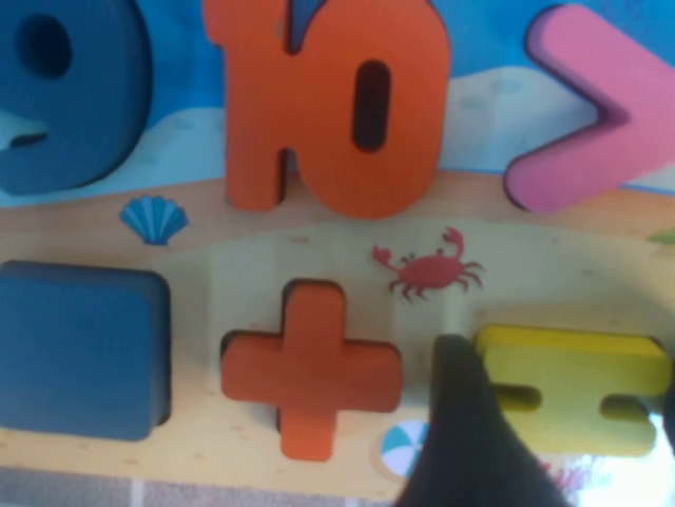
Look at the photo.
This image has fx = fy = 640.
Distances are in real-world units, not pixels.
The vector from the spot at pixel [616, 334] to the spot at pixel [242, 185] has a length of 7.5 cm.
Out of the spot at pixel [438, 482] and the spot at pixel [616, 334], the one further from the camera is the spot at pixel [616, 334].
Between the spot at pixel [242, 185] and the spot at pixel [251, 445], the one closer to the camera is the spot at pixel [242, 185].
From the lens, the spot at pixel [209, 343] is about 12.8 cm away.
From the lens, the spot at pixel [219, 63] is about 11.2 cm away.
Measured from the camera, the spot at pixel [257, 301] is 12.5 cm away.
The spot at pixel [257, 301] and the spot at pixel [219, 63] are 4.5 cm apart.
